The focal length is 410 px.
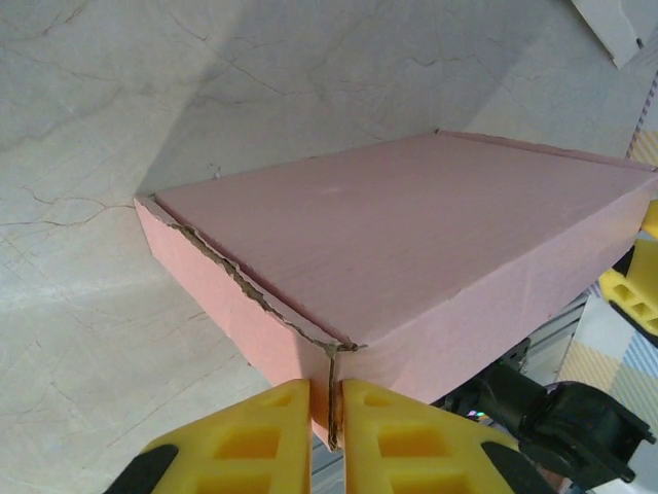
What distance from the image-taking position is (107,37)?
146 millimetres

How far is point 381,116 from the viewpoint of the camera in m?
0.243

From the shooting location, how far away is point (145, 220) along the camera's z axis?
170 millimetres

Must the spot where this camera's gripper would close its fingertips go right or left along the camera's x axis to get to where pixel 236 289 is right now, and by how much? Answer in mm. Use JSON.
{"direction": "left", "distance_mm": 26}

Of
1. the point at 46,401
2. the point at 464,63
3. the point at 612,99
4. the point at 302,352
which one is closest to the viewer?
the point at 302,352

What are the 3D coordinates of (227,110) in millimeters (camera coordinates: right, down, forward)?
(-43, -63, 183)

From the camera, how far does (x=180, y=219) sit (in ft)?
0.500

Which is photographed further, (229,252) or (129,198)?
(129,198)

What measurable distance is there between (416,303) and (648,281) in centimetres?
19.2

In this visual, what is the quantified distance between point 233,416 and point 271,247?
6.4 cm

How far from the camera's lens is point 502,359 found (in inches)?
19.16

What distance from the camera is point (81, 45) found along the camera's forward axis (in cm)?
14.2

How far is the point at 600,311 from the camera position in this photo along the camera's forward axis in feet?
2.158

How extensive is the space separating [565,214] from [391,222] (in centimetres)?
6.8

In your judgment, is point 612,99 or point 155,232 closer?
point 155,232

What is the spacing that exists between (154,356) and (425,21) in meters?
0.242

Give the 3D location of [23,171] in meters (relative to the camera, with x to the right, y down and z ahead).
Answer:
(-0.108, -0.028, 0.144)

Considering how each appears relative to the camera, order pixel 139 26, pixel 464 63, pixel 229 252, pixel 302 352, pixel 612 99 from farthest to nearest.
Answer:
pixel 612 99 → pixel 464 63 → pixel 139 26 → pixel 229 252 → pixel 302 352

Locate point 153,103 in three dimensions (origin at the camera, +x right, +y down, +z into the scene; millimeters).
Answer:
(-69, -59, 163)

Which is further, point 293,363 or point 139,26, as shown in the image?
point 139,26

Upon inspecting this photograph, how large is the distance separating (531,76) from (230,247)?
0.317m

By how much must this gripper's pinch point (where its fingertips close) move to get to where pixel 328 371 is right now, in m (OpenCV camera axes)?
(0.000, -0.008, -0.003)

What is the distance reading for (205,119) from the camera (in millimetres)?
178

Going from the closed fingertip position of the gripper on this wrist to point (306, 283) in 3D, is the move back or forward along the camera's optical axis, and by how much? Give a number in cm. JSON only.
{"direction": "forward", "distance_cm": 1.7}

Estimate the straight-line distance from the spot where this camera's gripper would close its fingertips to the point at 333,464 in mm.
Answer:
295

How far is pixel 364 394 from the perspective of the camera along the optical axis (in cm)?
8.1

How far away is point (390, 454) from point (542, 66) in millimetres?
368
